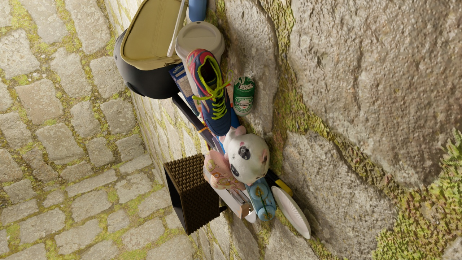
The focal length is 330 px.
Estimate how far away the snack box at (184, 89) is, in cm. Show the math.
Edge pixels: (173, 67), (200, 115)
Actual size across the view ≈ 18.7 cm
Apparent size = √((200 − 173)² + (115 − 67)²) = 55 px
Depth = focal length × actual size ÷ apparent size = 330 × 18.7 ÷ 55 = 112.2 cm
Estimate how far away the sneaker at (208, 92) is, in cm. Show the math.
Edge pixels: (205, 49), (219, 136)
Actual size across the view ≈ 21.8 cm
Apparent size = √((219 − 205)² + (136 − 49)²) = 88 px
Depth = focal length × actual size ÷ apparent size = 330 × 21.8 ÷ 88 = 81.8 cm
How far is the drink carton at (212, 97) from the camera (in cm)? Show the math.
Edge pixels: (217, 84), (217, 119)
Actual size across the view ≈ 10.0 cm
Apparent size = 119 − 84 = 35 px
Depth = focal length × actual size ÷ apparent size = 330 × 10.0 ÷ 35 = 94.3 cm
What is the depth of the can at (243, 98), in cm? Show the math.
Edge pixels: (244, 76), (243, 116)
Actual size across the view ≈ 10.1 cm
Apparent size = √((244 − 243)² + (116 − 76)²) = 40 px
Depth = focal length × actual size ÷ apparent size = 330 × 10.1 ÷ 40 = 83.3 cm
